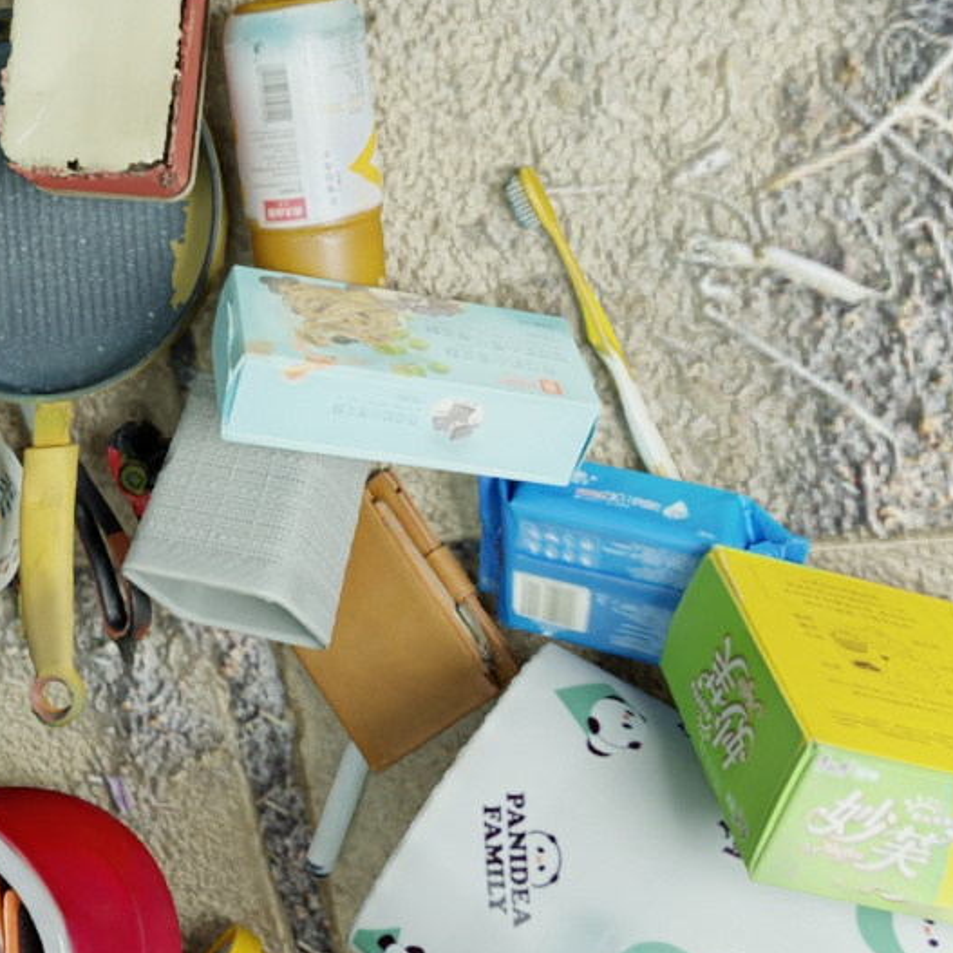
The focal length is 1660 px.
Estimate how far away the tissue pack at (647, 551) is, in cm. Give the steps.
Opposite edges: (477, 486), (807, 557)
Actual size ≈ 16.5 cm
Size in pixels = √((807 - 477)² + (557 - 486)²) = 338 px
Depth = focal length × actual size / size in pixels = 1660 × 16.5 / 338 = 81.0 cm
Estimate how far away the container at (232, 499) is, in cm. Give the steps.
Opposite edges: (211, 375), (131, 581)
Actual size ≈ 11.1 cm
Size in pixels = √((211 - 131)² + (581 - 375)²) = 221 px
Depth = focal length × actual size / size in pixels = 1660 × 11.1 / 221 = 83.4 cm
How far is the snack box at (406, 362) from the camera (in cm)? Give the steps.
Opposite edges: (211, 349), (602, 405)
Actual size ≈ 18.4 cm
Size in pixels = √((602 - 211)² + (405 - 349)²) = 395 px
Depth = focal length × actual size / size in pixels = 1660 × 18.4 / 395 = 77.3 cm
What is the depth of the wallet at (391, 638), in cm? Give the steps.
Opposite edges: (365, 487), (500, 693)
Actual size ≈ 13.0 cm
Size in pixels = √((500 - 365)² + (693 - 487)²) = 246 px
Depth = focal length × actual size / size in pixels = 1660 × 13.0 / 246 = 87.7 cm
